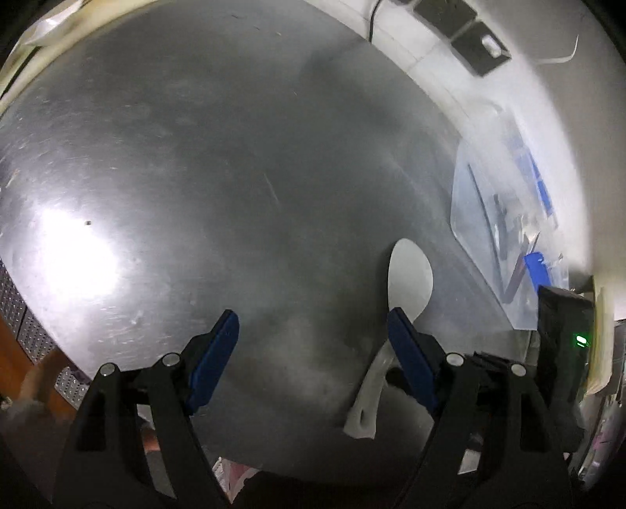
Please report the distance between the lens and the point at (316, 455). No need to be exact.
17cm.
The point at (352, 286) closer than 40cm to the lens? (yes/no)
Yes.
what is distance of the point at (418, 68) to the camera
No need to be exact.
32cm.
